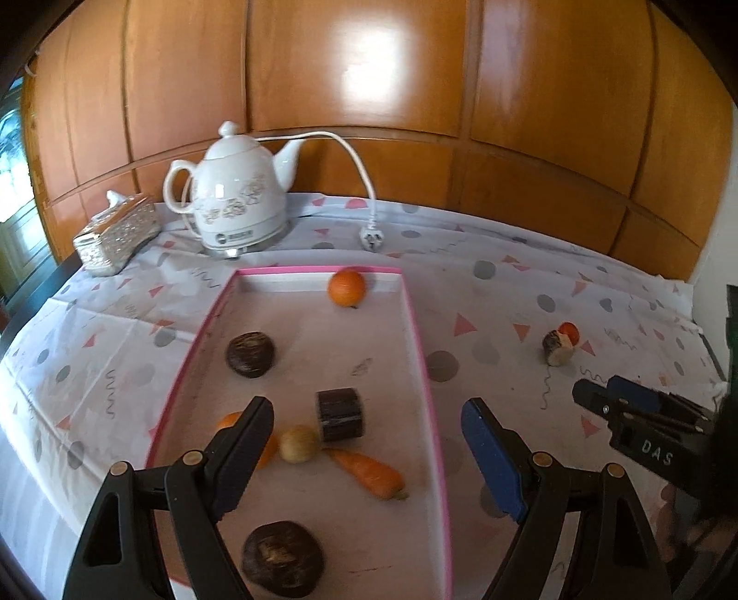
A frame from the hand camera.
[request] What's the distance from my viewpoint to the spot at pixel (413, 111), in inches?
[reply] 14.3 in
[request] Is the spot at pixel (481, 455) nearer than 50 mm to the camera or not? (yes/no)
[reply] No
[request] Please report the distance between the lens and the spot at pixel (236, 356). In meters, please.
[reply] 0.211 m
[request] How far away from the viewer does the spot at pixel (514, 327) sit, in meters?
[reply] 0.294 m
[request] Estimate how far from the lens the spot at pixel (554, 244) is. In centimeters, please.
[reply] 44.3 cm
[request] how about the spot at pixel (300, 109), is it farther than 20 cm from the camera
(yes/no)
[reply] Yes
